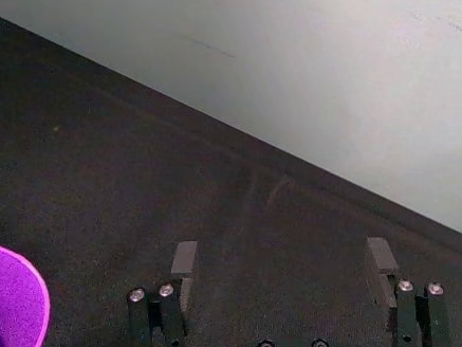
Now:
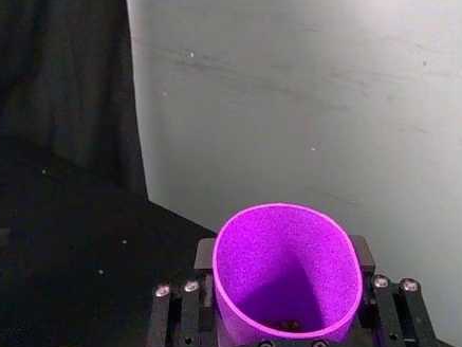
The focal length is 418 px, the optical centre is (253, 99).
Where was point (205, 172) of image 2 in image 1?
[54, 8]
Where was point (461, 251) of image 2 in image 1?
[328, 108]
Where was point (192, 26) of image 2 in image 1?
out of view
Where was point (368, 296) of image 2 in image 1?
on the gripper
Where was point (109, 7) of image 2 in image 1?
out of view
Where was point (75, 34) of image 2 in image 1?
out of view
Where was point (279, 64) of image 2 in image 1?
out of view
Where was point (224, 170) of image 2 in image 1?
[79, 7]
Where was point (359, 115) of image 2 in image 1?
out of view
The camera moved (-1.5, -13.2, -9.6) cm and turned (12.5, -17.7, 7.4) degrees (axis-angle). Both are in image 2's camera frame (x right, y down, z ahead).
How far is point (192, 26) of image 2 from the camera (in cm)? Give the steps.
Match in image 1: out of view, so can't triangulate
Depth by eye ≈ 92.9 cm
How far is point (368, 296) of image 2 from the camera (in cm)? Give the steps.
Match in image 1: it moves with the camera, so can't triangulate
Depth by eye ≈ 13.9 cm
